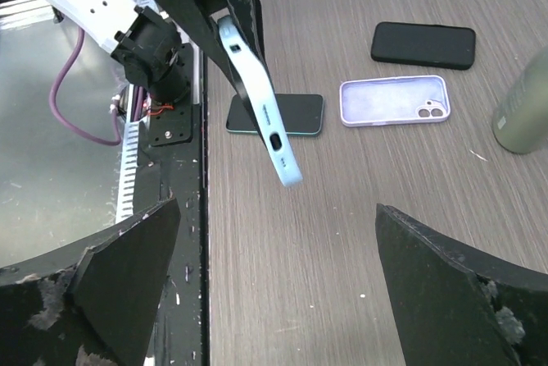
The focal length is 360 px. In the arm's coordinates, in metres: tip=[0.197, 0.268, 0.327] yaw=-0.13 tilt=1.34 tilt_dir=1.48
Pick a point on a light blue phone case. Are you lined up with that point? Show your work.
Light blue phone case: at (250, 68)
Where the gripper would land if lowered straight down: (314, 297)
Gap right in the picture ≈ -0.012 m
Gap up in the picture ≈ 0.071 m
Picture right, in the arm's axes = (cos(yaw), sin(yaw)) = (cos(-0.13), sin(-0.13)) = (0.992, -0.130)
Picture up, in the arm's axes = (-sin(yaw), cos(yaw)) = (0.130, 0.992)
Move = gap right × picture right + gap up × picture up = -0.012 × (0.992, -0.130) + 0.071 × (0.130, 0.992) = (-0.003, 0.072) m
Target = tip + move = (0.197, 0.268) + (-0.003, 0.072) = (0.194, 0.340) m
Length of the move = √((-0.003)² + 0.072²) = 0.072 m
Lined up (within 0.02 m)? 0.072 ≥ 0.02, so no
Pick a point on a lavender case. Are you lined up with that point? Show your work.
Lavender case: at (406, 99)
Where the gripper would land if lowered straight down: (314, 297)
Gap right in the picture ≈ 0.145 m
Gap up in the picture ≈ 0.270 m
Picture right, in the arm's axes = (cos(yaw), sin(yaw)) = (cos(-0.13), sin(-0.13)) = (0.992, -0.130)
Picture up, in the arm's axes = (-sin(yaw), cos(yaw)) = (0.130, 0.992)
Move = gap right × picture right + gap up × picture up = 0.145 × (0.992, -0.130) + 0.270 × (0.130, 0.992) = (0.179, 0.249) m
Target = tip + move = (0.197, 0.268) + (0.179, 0.249) = (0.376, 0.517) m
Length of the move = √(0.179² + 0.249²) = 0.307 m
Lined up (within 0.02 m)? 0.307 ≥ 0.02, so no
